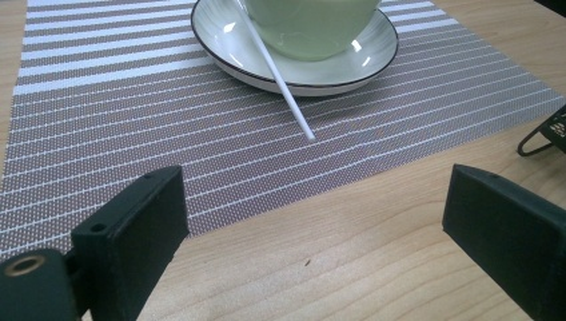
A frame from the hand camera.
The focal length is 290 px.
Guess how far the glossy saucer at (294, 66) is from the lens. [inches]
9.9 inches
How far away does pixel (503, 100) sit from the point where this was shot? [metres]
0.267 metres
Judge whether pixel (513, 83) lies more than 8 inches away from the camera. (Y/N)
Y
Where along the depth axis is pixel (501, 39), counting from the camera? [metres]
0.335 metres
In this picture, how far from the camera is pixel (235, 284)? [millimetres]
151 millimetres
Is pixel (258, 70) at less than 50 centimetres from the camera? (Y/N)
Y
